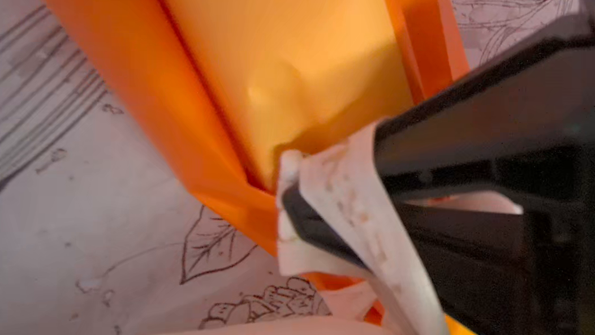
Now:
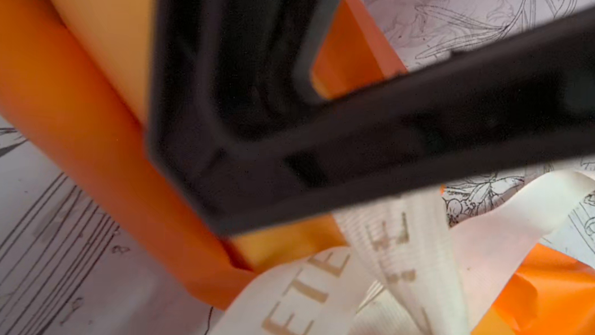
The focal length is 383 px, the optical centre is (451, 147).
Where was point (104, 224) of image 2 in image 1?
[95, 76]
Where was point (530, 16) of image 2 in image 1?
out of view
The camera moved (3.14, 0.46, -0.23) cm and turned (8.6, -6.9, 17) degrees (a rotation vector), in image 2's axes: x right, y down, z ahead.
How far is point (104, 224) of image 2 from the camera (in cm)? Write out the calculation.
Match in image 1: (95, 76)
Lens distortion: small
With the camera's turn undone = (95, 76) rotated by (-8.6, 6.9, -17) degrees = (175, 228)
Disparity in x = 175 − 104 = 71 px
Pixels from centre = 175 − 451 = -276 px
Depth = (focal length × move right − pixels from centre × move ahead) ÷ disparity = (383 × 3.14 − (-276) × (-0.23)) ÷ 71 = (1202.62 − 63.48) ÷ 71 = 1139.14 ÷ 71 = 16.0 cm
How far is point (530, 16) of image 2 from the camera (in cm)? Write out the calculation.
Match in image 1: out of view, so can't triangulate
Depth ≈ 27.1 cm
